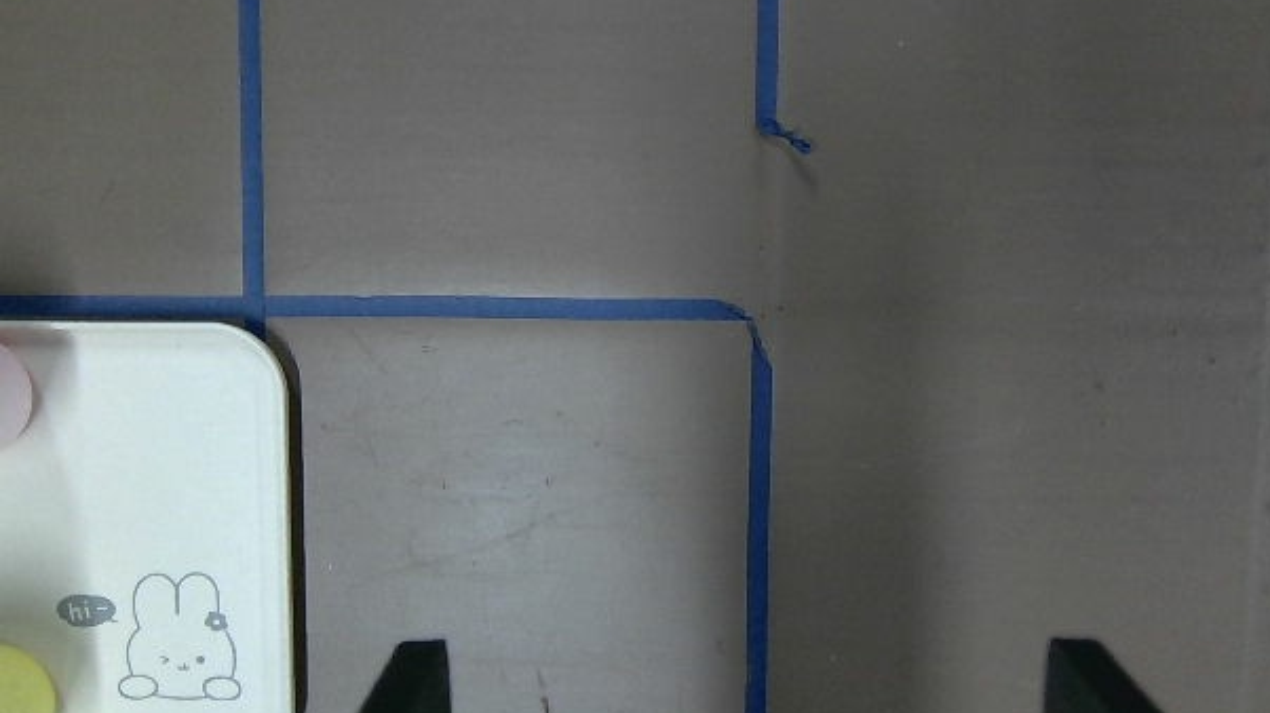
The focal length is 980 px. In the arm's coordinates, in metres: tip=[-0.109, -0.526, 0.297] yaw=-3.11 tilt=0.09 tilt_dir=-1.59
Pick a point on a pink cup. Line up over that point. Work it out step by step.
Pink cup: pixel (15, 389)
Where the gripper would land: (709, 414)
Error right in the image ≈ -0.319 m
Error up in the image ≈ 0.021 m
Image right, in the arm's axes = (cos(yaw), sin(yaw)) = (cos(-3.11), sin(-3.11)) = (-1.000, -0.032)
Image up, in the arm's axes = (-sin(yaw), cos(yaw)) = (0.032, -1.000)
Move = error right × image right + error up × image up = -0.319 × (-1.000, -0.032) + 0.021 × (0.032, -1.000) = (0.320, -0.011) m
New position = tip + move = (-0.109, -0.526) + (0.320, -0.011) = (0.211, -0.537) m
Length of the move = √(0.320² + (-0.011)²) = 0.320 m
Lined up before the move (within 0.02 m)? 0.320 ≥ 0.02, so no
